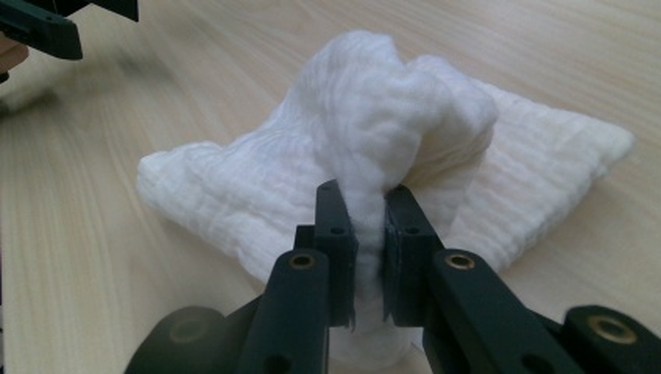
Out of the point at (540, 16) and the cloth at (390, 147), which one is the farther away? The point at (540, 16)
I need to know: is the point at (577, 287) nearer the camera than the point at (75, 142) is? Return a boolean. True
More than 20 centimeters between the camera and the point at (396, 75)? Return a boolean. False
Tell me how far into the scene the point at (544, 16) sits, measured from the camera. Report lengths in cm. 20.3 centimeters
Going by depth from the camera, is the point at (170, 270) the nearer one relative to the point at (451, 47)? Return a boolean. True
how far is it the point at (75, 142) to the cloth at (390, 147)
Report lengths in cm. 26.2 centimeters
